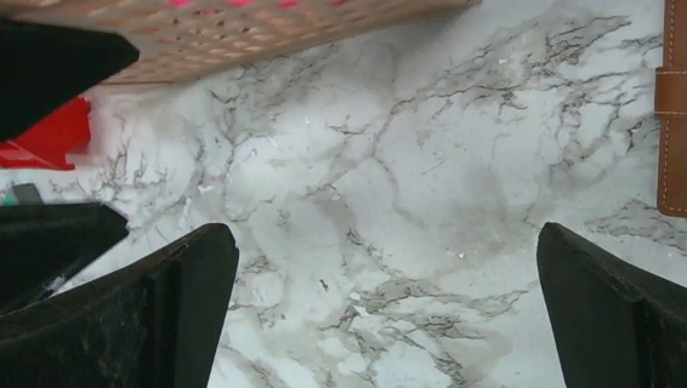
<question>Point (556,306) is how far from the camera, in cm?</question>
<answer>I'd estimate 12.6 cm.</answer>
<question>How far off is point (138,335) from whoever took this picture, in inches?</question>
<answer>I'd estimate 4.0 in.</answer>
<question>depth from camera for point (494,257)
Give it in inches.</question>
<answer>I'd estimate 11.3 in.</answer>
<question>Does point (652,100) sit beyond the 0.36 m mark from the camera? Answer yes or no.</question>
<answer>No.</answer>
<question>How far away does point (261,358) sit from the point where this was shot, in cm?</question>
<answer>Its depth is about 42.9 cm.</answer>
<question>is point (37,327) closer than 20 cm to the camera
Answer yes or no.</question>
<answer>Yes.</answer>
